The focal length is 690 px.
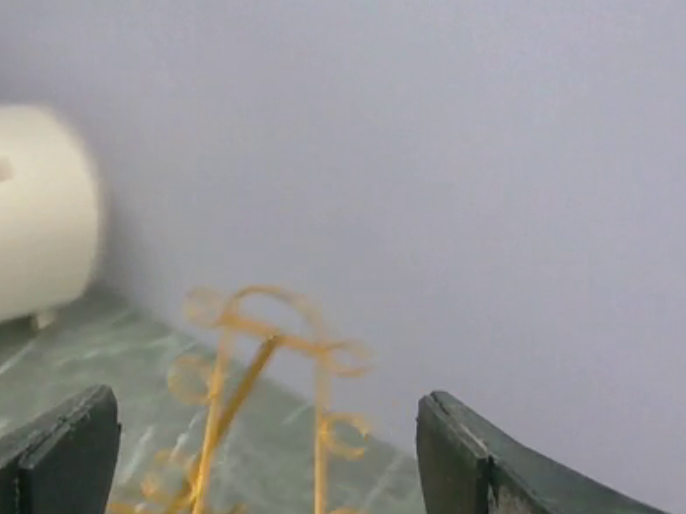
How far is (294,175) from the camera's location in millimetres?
783

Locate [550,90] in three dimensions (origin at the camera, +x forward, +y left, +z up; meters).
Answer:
(0.669, -0.192, 0.154)

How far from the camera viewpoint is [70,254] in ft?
2.405

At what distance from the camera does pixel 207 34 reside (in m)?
0.727

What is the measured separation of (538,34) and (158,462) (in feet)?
1.947

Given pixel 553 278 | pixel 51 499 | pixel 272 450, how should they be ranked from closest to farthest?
pixel 51 499, pixel 553 278, pixel 272 450

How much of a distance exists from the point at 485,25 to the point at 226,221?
1.200 ft

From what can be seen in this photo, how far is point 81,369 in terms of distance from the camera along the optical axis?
0.816 meters

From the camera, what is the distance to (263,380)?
93.8 centimetres

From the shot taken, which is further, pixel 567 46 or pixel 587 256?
pixel 587 256

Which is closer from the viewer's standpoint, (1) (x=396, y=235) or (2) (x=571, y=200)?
(2) (x=571, y=200)

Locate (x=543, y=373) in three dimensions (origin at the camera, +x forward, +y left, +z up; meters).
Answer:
(0.829, -0.238, -0.140)

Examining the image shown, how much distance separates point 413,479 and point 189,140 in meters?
0.528

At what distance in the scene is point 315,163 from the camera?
30.27 inches

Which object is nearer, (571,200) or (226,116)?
(571,200)

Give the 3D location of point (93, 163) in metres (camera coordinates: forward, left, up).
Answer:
(0.843, 0.309, 0.116)

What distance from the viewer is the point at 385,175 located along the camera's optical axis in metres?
0.755

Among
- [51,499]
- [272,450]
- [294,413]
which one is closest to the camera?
[51,499]

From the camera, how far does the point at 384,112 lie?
722mm

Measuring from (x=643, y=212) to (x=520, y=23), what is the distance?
0.726ft

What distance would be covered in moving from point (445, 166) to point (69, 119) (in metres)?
0.450

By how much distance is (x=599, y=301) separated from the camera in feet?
2.505

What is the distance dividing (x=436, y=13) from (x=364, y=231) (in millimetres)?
245
